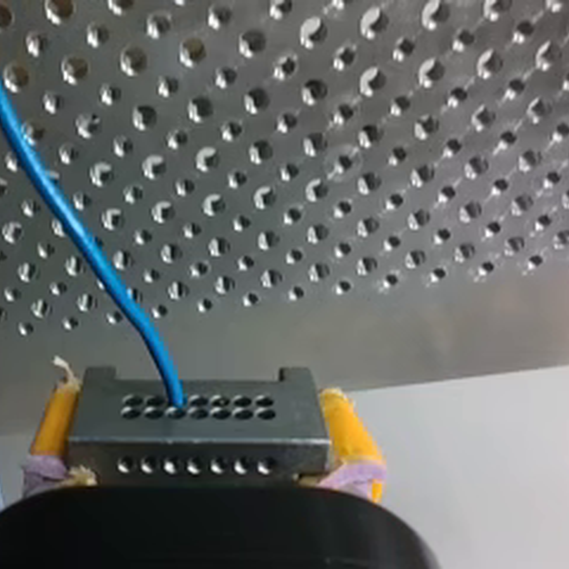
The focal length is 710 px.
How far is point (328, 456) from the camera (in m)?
0.112
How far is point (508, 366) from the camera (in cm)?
34.3
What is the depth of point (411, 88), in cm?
25.0
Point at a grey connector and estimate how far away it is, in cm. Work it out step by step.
Location: (195, 427)
Opposite edges: (69, 426), (325, 426)
Apparent size = 325 - 69 = 256 px
True size ≈ 4.0 cm
Distance from the camera = focal length · true size / apparent size = 710 · 4.0 / 256 = 11.1 cm
